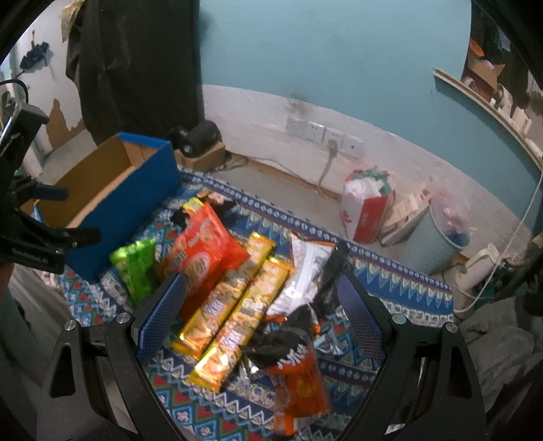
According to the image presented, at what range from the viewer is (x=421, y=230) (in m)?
0.632

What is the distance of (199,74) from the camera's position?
85.9 centimetres

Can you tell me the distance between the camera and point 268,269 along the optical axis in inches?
12.23

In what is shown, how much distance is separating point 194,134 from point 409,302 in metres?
1.058

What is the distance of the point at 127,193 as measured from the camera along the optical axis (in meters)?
0.315

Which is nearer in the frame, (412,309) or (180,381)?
(180,381)

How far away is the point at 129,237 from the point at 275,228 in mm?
287

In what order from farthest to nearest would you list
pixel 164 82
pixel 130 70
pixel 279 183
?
pixel 279 183 → pixel 164 82 → pixel 130 70

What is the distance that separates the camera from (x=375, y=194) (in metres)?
0.657

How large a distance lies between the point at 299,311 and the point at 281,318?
4.7 centimetres

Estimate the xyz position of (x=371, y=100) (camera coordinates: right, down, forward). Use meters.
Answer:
(0.393, -0.429, 0.595)

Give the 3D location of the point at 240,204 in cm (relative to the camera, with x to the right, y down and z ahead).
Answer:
(-4.3, -2.9, 40.4)

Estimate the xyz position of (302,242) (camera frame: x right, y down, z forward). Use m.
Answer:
(0.063, 0.036, 0.330)

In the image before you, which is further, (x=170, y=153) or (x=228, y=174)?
(x=228, y=174)

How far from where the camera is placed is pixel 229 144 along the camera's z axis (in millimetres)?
1104

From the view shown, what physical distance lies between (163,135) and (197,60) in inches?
17.11

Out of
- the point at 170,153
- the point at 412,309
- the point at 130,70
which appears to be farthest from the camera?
the point at 130,70

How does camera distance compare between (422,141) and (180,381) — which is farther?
(422,141)

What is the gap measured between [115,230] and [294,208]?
0.749 metres

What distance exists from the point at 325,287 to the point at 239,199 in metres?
0.240

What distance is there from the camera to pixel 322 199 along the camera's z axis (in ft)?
3.186

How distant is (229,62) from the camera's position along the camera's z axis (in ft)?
2.466

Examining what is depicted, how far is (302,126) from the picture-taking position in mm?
823
